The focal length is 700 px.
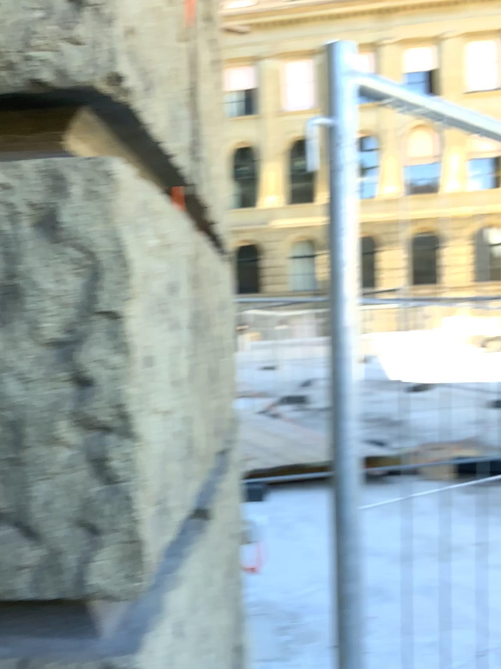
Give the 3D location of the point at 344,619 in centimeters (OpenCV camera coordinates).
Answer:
(14, 42, 102)

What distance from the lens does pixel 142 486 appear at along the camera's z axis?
72 centimetres

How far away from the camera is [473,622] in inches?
152

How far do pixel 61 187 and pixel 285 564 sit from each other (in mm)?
4488

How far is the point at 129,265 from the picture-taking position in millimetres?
721

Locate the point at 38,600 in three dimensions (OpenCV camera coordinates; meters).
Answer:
(-0.23, 0.29, 0.75)

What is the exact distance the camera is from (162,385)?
850mm

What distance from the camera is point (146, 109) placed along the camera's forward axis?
0.87 m

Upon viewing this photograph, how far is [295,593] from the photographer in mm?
4311

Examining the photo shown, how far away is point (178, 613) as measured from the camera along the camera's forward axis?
2.98ft

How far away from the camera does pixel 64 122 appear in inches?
30.3

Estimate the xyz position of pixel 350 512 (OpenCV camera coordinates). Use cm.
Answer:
(14, 25, 98)

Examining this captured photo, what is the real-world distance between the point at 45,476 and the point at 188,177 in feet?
2.26

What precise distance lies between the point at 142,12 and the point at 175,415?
1.64 ft

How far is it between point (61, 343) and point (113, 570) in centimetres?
23

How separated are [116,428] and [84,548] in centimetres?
13

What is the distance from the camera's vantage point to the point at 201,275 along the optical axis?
1.34 m
